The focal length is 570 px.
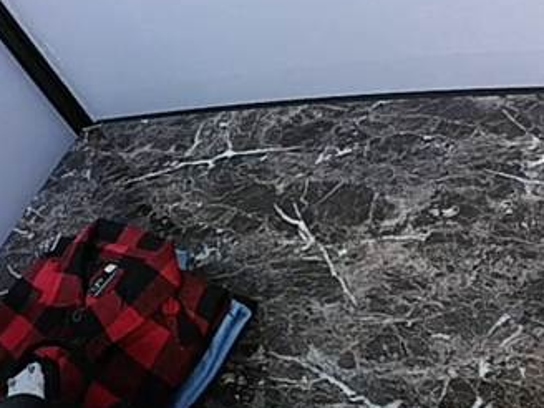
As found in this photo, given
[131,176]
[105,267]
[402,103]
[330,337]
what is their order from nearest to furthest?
[330,337]
[105,267]
[402,103]
[131,176]

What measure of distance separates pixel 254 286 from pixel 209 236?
0.10 m

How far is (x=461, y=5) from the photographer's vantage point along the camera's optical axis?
1.851ft

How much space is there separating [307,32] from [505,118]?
0.26 metres

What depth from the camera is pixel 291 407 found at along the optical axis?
45.1 centimetres

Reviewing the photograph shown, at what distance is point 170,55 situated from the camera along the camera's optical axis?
0.79m

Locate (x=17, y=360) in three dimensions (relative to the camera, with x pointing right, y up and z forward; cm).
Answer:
(-25.2, -15.5, 51.0)

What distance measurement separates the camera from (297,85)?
747mm

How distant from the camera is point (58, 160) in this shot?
97.1 centimetres

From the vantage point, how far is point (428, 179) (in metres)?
0.56

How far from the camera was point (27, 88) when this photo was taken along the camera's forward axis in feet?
2.99

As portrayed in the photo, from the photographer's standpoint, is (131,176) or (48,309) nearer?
(48,309)

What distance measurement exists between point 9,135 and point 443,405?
795 mm

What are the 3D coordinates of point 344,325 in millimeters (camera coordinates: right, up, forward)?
(63, -106, 485)

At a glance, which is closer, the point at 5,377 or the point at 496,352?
the point at 496,352

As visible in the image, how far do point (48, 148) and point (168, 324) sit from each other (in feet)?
1.99

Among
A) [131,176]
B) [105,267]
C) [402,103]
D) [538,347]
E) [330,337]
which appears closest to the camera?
[538,347]

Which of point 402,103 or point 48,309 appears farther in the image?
point 402,103

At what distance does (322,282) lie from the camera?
0.53 m

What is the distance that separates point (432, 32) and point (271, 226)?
28.4cm

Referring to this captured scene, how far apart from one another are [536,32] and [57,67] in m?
0.74

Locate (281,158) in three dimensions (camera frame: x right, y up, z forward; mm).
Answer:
(11, 54, 673)

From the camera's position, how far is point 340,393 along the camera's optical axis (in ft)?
1.45
